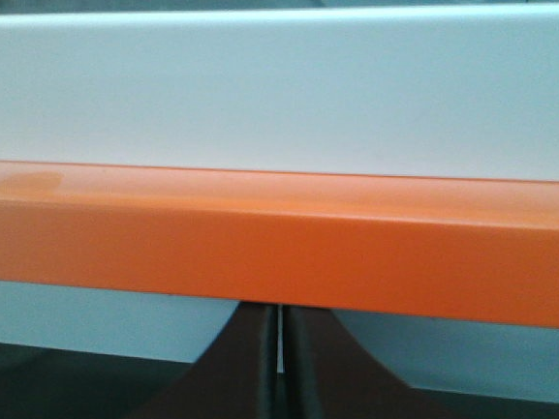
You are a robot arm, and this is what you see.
[INFO] estimated depth of pixel (493, 176) (millimeters): 112
[INFO] depth at pixel (392, 402) (millimeters): 67
[INFO] distance from pixel (455, 382) to pixel (126, 159) (millimeters): 125
[INFO] extra depth of pixel (455, 382) over pixel (488, 206) (millimeters): 65
[INFO] pixel (126, 159) range from camera (millimeters): 125
[INFO] depth at pixel (321, 81) (millimeters): 108
